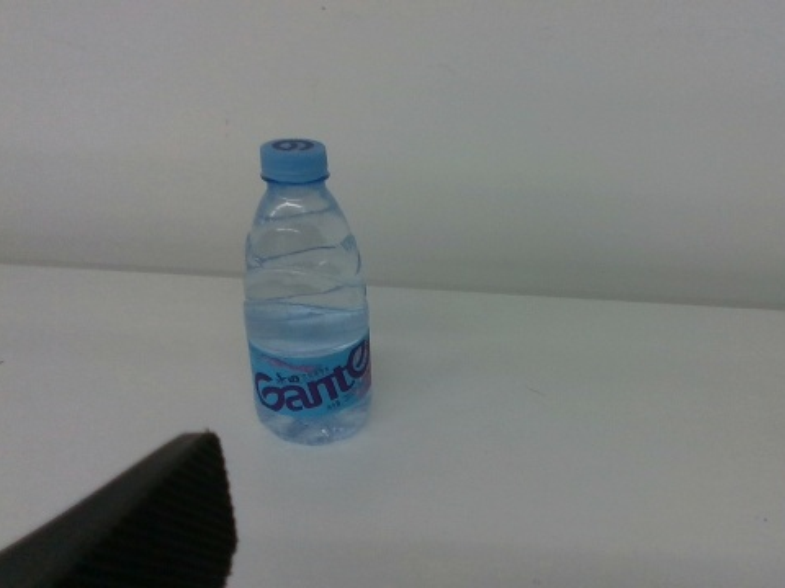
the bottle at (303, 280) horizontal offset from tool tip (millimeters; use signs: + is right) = -103
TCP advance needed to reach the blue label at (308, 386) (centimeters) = 26.4
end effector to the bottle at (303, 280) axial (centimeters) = 26.6
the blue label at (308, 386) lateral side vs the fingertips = left
